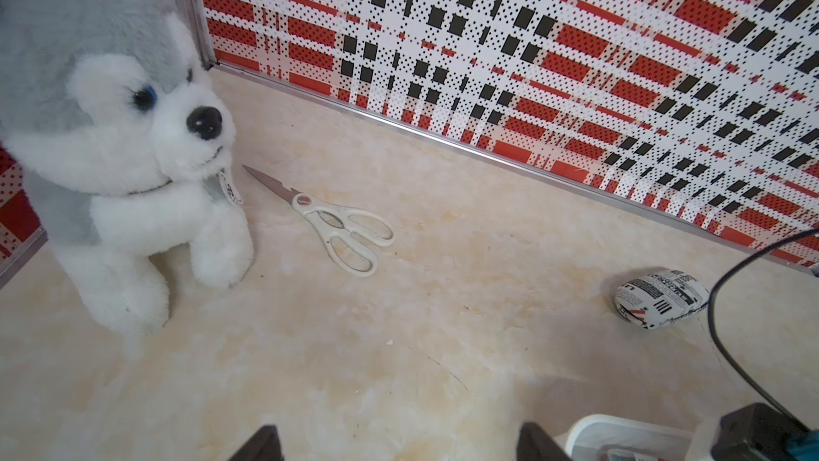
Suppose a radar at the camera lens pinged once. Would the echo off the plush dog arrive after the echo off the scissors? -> No
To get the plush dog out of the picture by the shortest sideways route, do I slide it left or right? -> Left
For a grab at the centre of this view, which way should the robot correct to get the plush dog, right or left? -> Left
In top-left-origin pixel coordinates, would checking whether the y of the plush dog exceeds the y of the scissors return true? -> No
